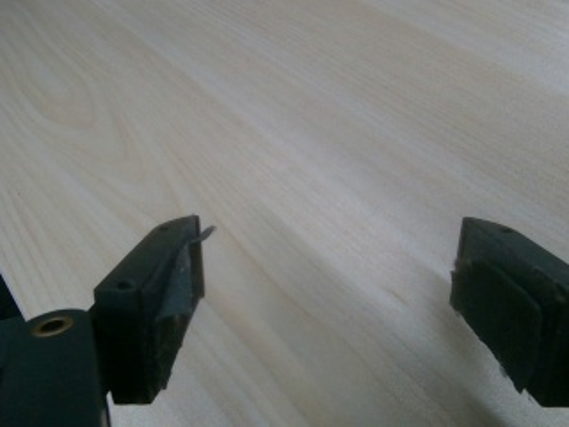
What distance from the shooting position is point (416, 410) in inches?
4.22

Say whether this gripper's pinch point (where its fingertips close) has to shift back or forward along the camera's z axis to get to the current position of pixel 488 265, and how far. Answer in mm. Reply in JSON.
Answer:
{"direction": "back", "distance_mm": 32}

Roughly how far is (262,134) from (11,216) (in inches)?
4.48

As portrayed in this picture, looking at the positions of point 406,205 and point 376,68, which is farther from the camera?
point 376,68

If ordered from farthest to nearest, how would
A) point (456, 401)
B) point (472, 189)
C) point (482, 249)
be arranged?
point (472, 189), point (456, 401), point (482, 249)

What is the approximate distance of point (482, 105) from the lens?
0.143m

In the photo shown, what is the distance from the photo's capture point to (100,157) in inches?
6.76

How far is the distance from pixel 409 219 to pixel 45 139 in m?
0.168

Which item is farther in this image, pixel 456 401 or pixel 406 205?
pixel 406 205

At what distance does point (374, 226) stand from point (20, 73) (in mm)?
205

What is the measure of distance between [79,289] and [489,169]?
0.508ft

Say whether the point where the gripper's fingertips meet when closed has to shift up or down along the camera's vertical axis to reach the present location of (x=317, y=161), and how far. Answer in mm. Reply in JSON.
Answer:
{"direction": "up", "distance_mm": 27}

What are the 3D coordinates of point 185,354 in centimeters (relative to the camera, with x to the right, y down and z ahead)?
(-3.2, 4.6, 12.7)

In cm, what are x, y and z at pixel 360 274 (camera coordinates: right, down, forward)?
(2.5, 2.0, 12.6)

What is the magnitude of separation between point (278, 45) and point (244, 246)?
9.8cm

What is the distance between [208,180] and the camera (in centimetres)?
15.4

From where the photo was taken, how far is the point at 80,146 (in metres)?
0.177

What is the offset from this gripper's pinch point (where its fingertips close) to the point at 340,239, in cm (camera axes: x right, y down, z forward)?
(0.8, 0.2, 2.1)

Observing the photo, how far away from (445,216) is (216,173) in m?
0.087

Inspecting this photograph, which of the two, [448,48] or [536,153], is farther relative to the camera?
[448,48]

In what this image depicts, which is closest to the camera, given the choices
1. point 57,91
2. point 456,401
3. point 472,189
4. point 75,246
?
point 456,401

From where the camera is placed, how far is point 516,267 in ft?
0.241

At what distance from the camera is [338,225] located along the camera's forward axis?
13.5 cm

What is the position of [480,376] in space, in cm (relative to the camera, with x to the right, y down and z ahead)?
(5.6, 4.6, 10.7)

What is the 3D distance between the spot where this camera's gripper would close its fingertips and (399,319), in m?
0.036

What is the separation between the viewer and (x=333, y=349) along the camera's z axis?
11.9 cm

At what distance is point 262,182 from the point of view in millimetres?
149
